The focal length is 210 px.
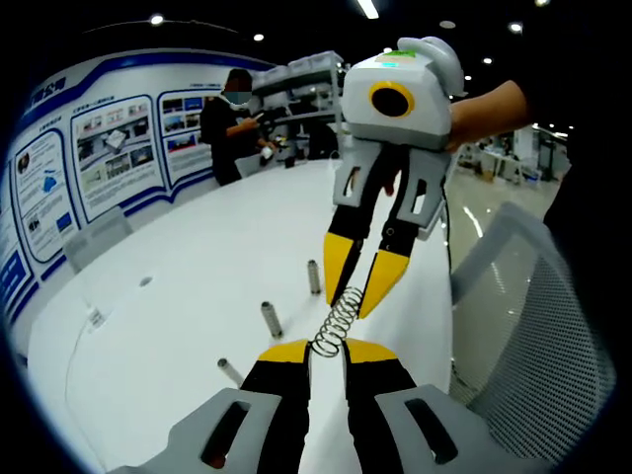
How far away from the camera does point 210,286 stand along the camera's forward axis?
34.6 centimetres

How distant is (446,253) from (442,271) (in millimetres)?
66

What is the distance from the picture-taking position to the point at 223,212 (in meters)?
0.712

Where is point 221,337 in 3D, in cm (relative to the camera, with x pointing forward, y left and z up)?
(24.7, 14.0, -13.3)

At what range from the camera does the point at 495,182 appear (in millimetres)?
3376

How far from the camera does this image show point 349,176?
0.149 meters

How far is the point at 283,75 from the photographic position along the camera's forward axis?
1.950 meters

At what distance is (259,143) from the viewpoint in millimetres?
1483

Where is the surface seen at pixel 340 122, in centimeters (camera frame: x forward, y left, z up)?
(187.2, -18.4, 120.6)

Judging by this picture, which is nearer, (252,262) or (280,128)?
(252,262)

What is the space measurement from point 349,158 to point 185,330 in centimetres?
32.3

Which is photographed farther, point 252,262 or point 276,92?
point 276,92

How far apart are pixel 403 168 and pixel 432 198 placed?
0.034 m

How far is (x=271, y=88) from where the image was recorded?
222.8 centimetres

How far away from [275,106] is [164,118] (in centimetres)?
177.6

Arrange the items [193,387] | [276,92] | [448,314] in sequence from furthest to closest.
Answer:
1. [276,92]
2. [448,314]
3. [193,387]

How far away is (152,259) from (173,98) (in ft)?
7.104

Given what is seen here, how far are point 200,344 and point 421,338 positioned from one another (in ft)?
0.970

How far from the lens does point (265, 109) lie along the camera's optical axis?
266.0 cm

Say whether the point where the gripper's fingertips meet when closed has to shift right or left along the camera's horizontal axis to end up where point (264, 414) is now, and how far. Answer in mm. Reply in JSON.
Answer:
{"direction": "left", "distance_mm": 20}

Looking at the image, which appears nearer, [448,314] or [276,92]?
[448,314]

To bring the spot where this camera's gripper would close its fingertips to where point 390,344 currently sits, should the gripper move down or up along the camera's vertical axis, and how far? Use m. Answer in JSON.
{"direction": "down", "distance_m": 0.065}

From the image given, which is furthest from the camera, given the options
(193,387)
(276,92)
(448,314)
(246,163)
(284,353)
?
(276,92)

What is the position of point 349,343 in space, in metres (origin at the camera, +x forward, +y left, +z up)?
(0.098, -0.014, -0.052)

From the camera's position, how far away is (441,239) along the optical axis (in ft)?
1.370

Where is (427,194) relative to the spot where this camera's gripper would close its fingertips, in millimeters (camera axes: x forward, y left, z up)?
(9, -67, 91)

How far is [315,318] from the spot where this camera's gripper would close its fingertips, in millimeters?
165
